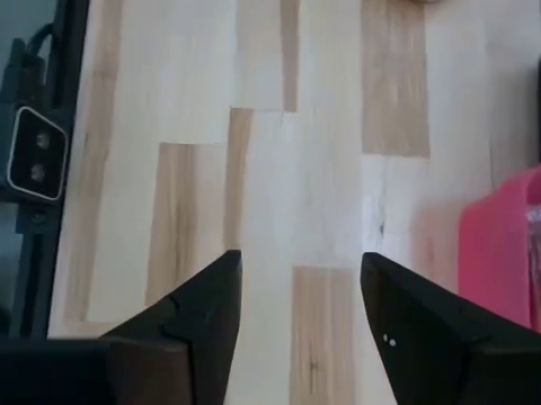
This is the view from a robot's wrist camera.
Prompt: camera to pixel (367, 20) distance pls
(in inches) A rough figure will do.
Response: About 10 in.

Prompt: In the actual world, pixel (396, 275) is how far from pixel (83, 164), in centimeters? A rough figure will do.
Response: ~21 cm

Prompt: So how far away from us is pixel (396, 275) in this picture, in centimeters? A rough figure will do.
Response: 9 cm or so.

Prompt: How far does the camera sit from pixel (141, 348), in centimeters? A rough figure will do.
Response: Pixel (141, 348) sits about 4 cm away.

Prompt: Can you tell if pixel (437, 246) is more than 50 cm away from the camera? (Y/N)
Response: N

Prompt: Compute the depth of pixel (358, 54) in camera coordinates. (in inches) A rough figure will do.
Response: 10 in.

